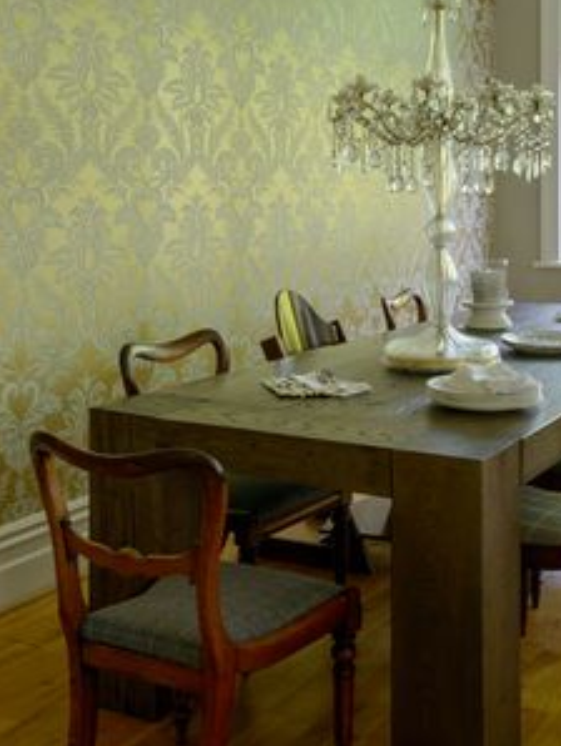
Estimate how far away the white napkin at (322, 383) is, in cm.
275.4
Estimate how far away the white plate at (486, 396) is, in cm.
249.0
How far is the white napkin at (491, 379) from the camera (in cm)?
253.5
